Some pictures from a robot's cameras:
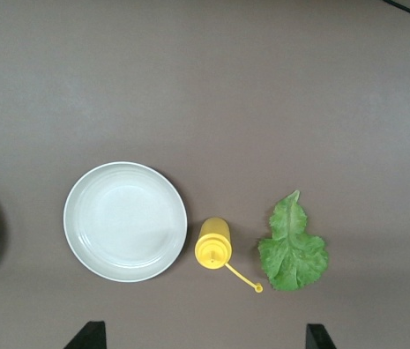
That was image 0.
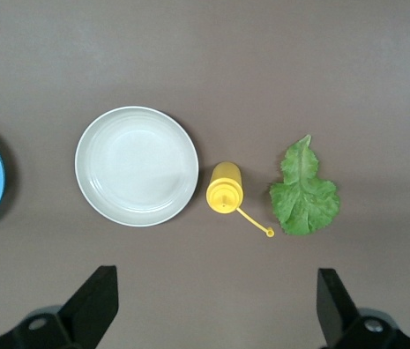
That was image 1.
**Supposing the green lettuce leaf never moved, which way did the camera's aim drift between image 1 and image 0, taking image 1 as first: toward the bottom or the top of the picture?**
the top

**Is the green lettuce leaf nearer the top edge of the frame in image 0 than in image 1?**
no

